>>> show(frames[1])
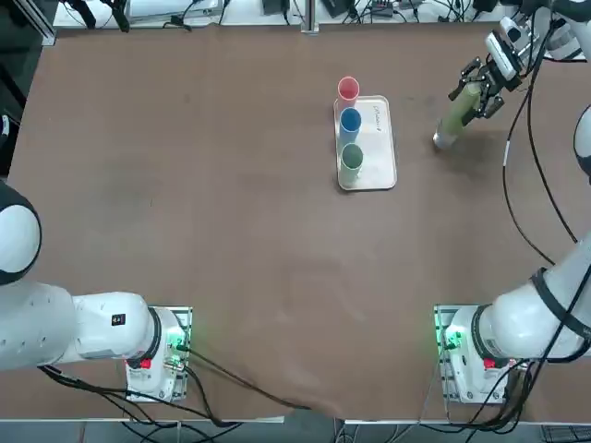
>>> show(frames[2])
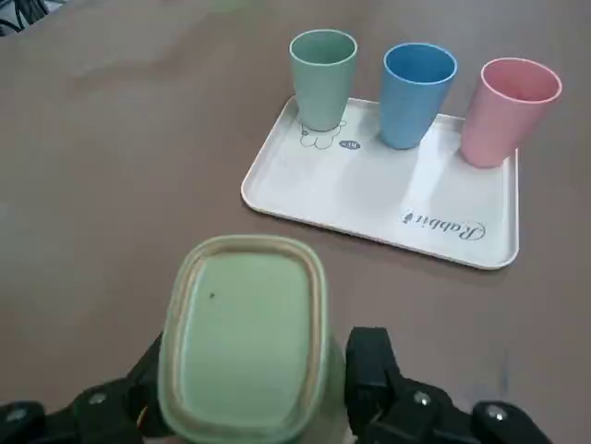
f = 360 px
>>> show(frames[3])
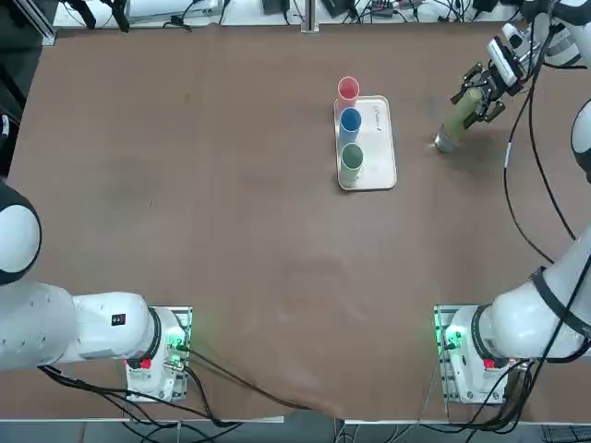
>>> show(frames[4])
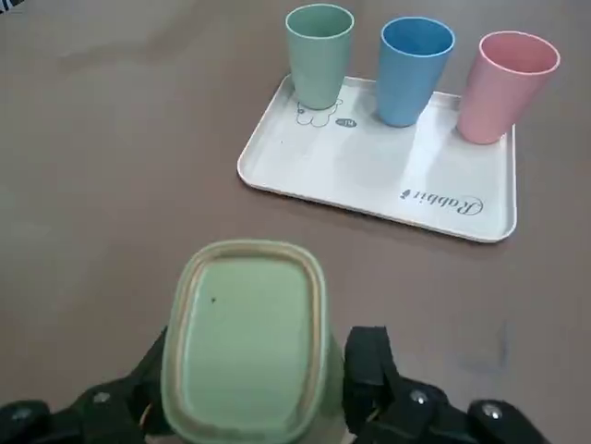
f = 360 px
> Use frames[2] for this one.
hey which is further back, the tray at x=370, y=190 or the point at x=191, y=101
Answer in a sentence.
Of the tray at x=370, y=190 and the point at x=191, y=101, the more remote from the camera is the point at x=191, y=101.
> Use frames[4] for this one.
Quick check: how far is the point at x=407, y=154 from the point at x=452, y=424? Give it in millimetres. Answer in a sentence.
From the point at x=407, y=154 to the point at x=452, y=424 it is 376 millimetres.
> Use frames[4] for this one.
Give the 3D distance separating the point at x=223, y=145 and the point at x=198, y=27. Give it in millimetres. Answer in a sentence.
Measured point to point, the point at x=223, y=145 and the point at x=198, y=27 are 299 millimetres apart.
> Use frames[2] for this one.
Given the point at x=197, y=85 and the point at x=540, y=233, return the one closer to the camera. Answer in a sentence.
The point at x=197, y=85 and the point at x=540, y=233 differ in depth, and the closer of them is the point at x=540, y=233.
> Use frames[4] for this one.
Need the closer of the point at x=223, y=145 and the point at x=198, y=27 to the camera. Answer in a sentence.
Looking at the point at x=223, y=145 and the point at x=198, y=27, the camera sits closer to the point at x=223, y=145.
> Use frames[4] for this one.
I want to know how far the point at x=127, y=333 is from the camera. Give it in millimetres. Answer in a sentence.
The camera sees the point at x=127, y=333 at a depth of 317 millimetres.
